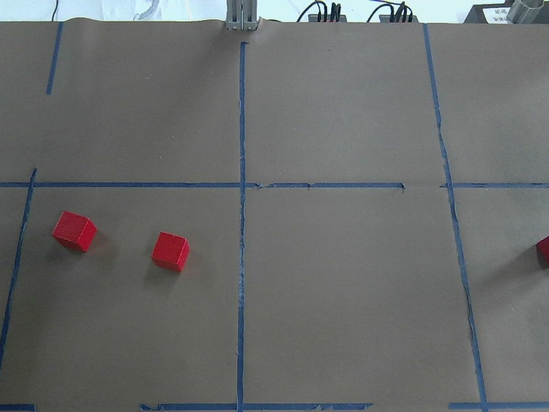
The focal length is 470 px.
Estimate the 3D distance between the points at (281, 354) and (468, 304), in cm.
33.9
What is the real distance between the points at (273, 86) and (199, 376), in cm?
59.7
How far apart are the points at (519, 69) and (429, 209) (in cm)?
39.9
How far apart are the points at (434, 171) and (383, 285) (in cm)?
26.0
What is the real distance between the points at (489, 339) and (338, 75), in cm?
59.4
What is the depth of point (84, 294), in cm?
81.9
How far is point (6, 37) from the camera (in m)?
1.02
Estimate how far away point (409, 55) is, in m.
1.01
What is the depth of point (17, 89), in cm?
97.2
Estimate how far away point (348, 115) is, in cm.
96.0
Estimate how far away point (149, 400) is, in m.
0.76
